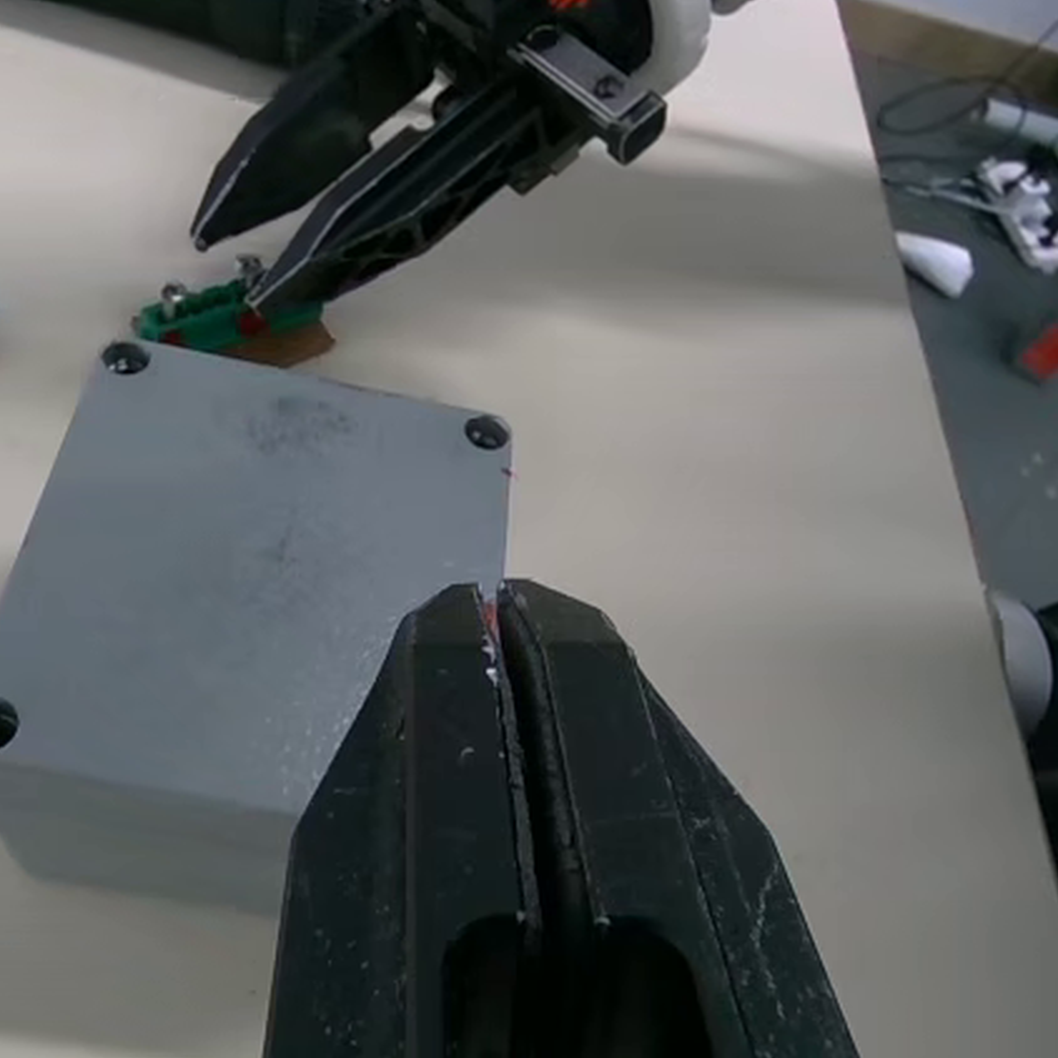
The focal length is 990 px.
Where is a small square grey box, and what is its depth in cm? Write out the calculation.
Location: (241, 525)
Edge pixels: (133, 888), (331, 381)
Apparent span = √((331 − 133)² + (888 − 381)²) = 544 px
Physical span ≈ 8.5 cm
Depth = focal length × physical span / apparent span = 990 × 8.5 / 544 = 15.5 cm
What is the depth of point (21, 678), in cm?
12.7
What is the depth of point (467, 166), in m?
0.191
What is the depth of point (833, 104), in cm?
33.5
